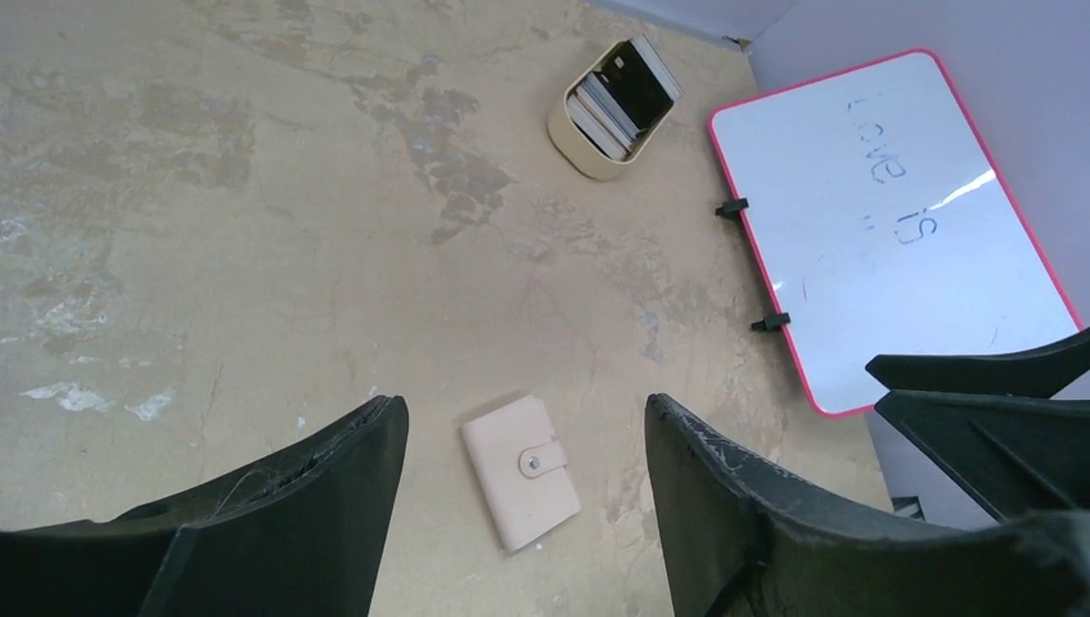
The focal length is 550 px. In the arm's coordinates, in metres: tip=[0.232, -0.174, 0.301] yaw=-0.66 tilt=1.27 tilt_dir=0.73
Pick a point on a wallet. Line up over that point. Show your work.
Wallet: pixel (516, 453)
Spot straight below the gripper: (330, 487)
Gap right in the picture ≈ 0.136 m
Gap up in the picture ≈ 0.032 m
Picture right, in the arm's axes = (cos(yaw), sin(yaw)) = (cos(-0.66), sin(-0.66)) = (0.790, -0.613)
Picture up, in the arm's axes = (-sin(yaw), cos(yaw)) = (0.613, 0.790)
Move = gap right · picture right + gap up · picture up = 0.136 · (0.790, -0.613) + 0.032 · (0.613, 0.790) = (0.127, -0.058) m
New position = tip + move = (0.232, -0.174) + (0.127, -0.058) = (0.359, -0.232) m
Length of the move = √(0.127² + (-0.058)²) = 0.140 m
Lined up before the move (within 0.02 m)? 0.140 ≥ 0.02, so no
